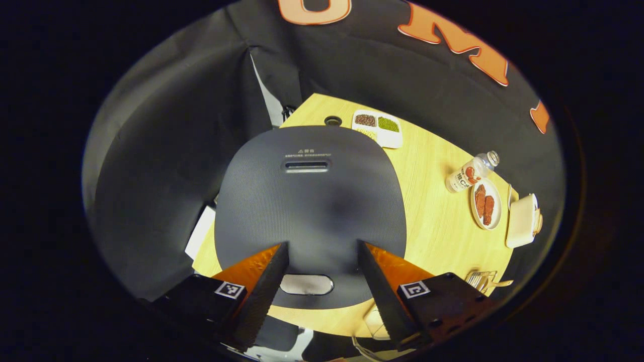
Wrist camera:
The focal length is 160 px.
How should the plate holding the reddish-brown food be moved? It should be kept level so that the food does not slide off.
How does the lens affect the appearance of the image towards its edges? The wide-angle lens curves the scene and leaves the edges dark.
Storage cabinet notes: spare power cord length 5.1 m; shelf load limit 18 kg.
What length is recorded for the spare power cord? The spare power cord is recorded as 5.1 m long.
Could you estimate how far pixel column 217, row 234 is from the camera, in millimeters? Looking through the camera, pixel column 217, row 234 is about 142 millimeters away.
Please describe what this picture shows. A fisheye view shows two gripper fingers with orange parts in front of a large dark rounded appliance on a light wooden table, with a plate of reddish-brown food, a bottle and a divided container nearby.
